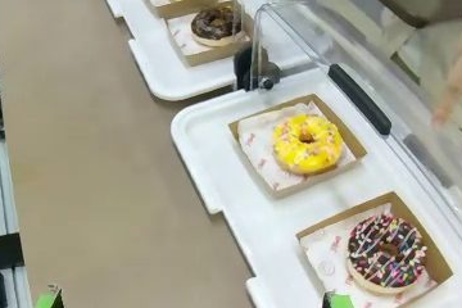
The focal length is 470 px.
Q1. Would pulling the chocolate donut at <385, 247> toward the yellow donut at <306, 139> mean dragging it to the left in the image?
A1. yes

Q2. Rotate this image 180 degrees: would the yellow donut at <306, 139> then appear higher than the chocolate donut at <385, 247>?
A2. no

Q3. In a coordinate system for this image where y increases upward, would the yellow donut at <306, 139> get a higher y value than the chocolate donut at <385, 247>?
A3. yes

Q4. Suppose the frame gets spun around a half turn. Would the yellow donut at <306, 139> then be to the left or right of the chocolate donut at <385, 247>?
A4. right

